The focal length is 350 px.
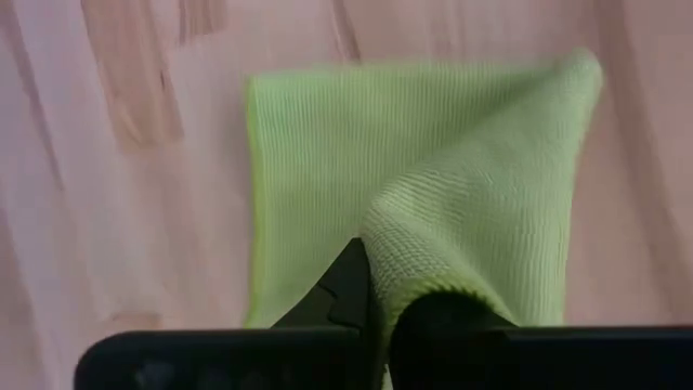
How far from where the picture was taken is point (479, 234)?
108 mm

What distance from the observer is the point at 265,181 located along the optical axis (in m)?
0.18

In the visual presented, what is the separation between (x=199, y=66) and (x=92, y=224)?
11.4cm

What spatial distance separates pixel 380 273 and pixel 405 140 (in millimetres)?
94

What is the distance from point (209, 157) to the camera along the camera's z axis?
7.49 inches

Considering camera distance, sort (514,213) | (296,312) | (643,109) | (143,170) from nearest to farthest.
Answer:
(296,312) → (514,213) → (643,109) → (143,170)

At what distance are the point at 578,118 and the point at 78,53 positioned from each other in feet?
0.85

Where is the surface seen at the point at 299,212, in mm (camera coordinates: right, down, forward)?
(-23, 10, 178)

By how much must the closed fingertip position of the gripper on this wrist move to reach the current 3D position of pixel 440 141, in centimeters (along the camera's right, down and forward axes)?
(3.2, -4.2, 5.1)

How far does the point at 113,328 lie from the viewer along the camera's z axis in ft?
0.69

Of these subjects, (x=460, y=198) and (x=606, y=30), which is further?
(x=606, y=30)

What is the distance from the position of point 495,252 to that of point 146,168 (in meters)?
0.18

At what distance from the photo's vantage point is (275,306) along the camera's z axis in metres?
0.18

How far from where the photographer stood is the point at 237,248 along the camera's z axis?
0.19 m

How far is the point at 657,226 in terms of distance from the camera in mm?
154

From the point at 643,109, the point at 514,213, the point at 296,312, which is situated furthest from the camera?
the point at 643,109

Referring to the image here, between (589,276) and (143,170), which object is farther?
(143,170)

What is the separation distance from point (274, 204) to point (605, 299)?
0.16m

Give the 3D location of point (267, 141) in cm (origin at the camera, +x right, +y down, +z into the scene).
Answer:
(-3.8, -2.5, 17.5)

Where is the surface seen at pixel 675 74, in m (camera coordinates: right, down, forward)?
(0.141, -0.051, 0.149)

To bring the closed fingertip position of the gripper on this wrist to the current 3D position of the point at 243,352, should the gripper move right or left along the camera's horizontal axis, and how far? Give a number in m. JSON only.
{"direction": "left", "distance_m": 0.021}

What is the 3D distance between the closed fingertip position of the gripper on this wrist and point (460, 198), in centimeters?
3.1

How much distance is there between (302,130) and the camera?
0.566 feet

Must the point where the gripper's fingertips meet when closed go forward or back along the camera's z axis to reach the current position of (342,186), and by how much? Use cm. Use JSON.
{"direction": "forward", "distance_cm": 6.4}

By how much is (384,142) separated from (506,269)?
0.269ft

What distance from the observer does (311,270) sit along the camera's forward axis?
7.07 inches

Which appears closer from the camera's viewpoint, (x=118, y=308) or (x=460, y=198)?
(x=460, y=198)
